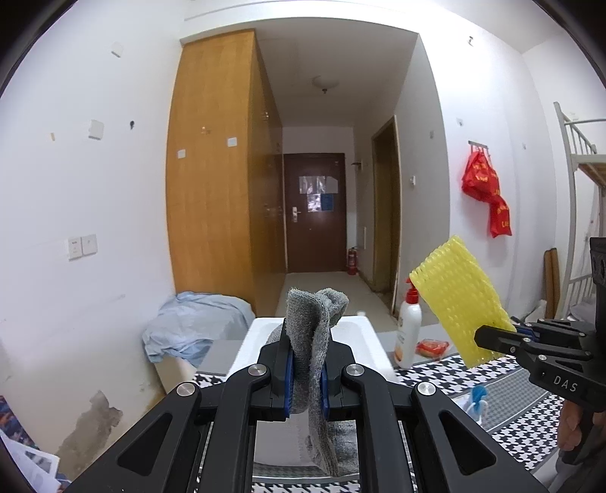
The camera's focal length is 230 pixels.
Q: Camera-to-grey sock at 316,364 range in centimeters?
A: 9 cm
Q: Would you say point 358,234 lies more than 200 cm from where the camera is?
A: yes
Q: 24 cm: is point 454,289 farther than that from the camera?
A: no
